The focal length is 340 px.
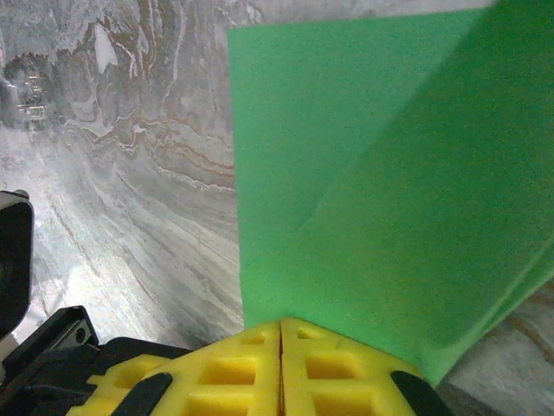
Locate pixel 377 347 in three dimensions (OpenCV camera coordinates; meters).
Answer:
(0.021, 0.030, 0.071)

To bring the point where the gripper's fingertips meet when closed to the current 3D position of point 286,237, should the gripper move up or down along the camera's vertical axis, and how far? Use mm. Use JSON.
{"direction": "up", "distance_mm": 28}

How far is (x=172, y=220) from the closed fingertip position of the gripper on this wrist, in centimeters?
6.4

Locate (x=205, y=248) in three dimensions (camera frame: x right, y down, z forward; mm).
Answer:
(-25, 14, 118)

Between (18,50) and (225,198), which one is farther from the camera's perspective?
(18,50)

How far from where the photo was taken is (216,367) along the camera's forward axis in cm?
7.1

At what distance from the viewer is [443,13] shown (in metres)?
0.05

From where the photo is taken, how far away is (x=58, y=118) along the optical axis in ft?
0.70

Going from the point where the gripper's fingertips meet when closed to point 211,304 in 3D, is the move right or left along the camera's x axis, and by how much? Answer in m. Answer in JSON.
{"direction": "left", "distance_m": 0.026}

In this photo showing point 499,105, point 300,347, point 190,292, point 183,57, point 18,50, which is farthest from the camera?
point 18,50

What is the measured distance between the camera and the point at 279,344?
0.248 ft

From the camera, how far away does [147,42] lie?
0.361 ft

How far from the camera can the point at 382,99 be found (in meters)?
0.06

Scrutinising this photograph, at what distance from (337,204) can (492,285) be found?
0.099 ft

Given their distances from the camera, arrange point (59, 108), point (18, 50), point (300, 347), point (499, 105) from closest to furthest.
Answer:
point (499, 105)
point (300, 347)
point (59, 108)
point (18, 50)

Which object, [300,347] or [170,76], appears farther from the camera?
[170,76]

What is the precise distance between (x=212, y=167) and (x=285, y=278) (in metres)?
0.04

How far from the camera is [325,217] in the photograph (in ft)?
0.24

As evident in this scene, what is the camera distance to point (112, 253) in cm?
20.4

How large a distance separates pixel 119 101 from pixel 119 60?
0.02 metres

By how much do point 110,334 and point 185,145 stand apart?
0.23 metres

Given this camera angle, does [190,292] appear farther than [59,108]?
No

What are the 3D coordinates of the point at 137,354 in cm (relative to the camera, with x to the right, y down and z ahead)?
(-4.9, 5.1, 11.7)

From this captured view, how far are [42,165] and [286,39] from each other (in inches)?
11.82

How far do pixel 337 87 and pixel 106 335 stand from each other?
0.30 metres

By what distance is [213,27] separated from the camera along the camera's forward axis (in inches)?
3.35

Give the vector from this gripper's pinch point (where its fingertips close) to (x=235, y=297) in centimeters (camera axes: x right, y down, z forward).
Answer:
(-1.5, -0.6, 1.9)
